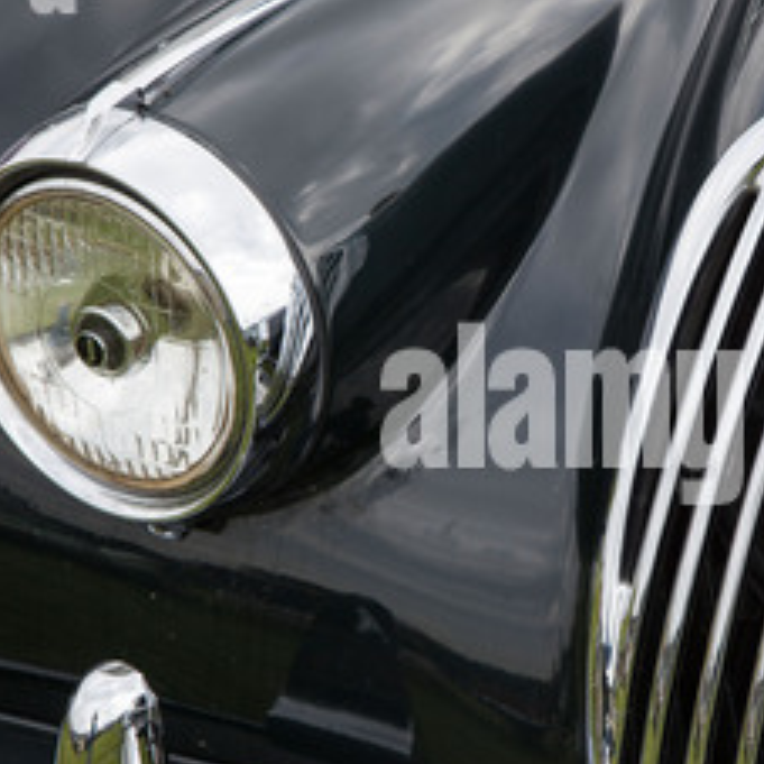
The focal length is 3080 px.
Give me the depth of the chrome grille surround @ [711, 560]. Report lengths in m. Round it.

1.49 m

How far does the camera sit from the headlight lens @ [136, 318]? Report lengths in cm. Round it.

152 cm

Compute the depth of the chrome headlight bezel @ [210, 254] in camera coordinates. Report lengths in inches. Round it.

59 in

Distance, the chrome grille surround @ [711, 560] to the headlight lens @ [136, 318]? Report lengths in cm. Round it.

31 cm

